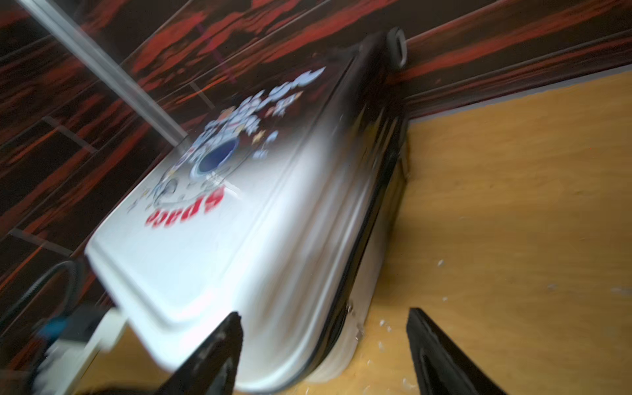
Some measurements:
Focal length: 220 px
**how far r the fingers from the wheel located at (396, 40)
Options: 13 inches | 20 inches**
13 inches

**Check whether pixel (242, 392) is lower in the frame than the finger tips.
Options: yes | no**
yes

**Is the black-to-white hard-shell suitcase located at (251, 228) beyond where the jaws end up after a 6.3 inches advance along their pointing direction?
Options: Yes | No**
No

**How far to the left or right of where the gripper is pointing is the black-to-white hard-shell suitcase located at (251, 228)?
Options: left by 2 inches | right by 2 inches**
left by 2 inches

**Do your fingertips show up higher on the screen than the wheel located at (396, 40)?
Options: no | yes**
no

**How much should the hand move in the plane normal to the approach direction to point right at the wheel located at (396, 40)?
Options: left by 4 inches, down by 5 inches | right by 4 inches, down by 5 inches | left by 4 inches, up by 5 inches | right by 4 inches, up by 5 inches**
right by 4 inches, up by 5 inches

